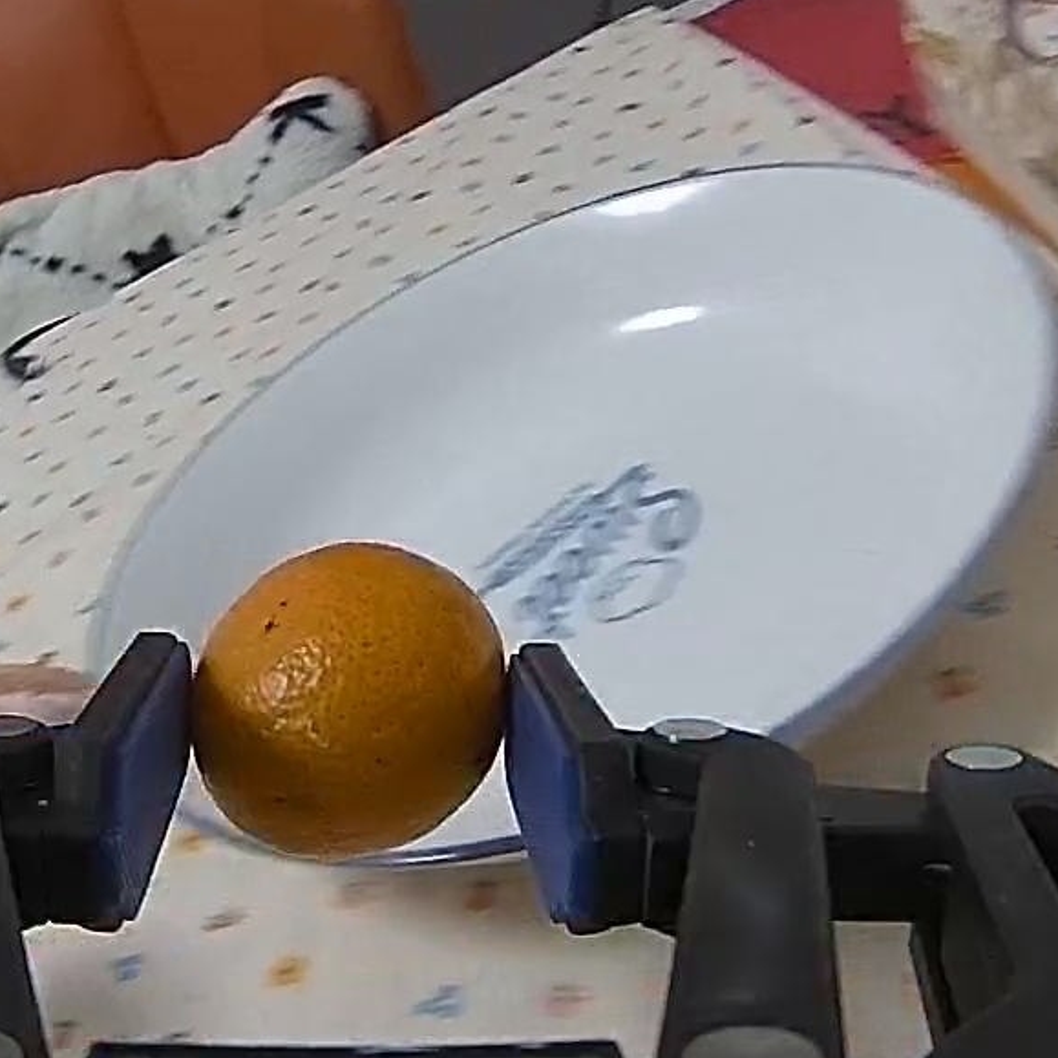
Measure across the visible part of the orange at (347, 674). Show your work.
True size ≈ 3.2 cm
Endpoints: (347, 545), (347, 856)
Size in the image = 856 - 545 = 311 px
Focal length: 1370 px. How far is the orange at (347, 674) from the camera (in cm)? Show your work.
Depth = focal length * true size / size in the image = 1370 * 3.2 / 311 = 14.1 cm
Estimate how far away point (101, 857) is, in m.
0.095
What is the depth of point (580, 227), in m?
0.348
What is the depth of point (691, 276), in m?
0.327
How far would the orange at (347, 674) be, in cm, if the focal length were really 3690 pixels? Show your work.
Depth = focal length * true size / size in the image = 3690 * 3.2 / 311 = 38.0 cm
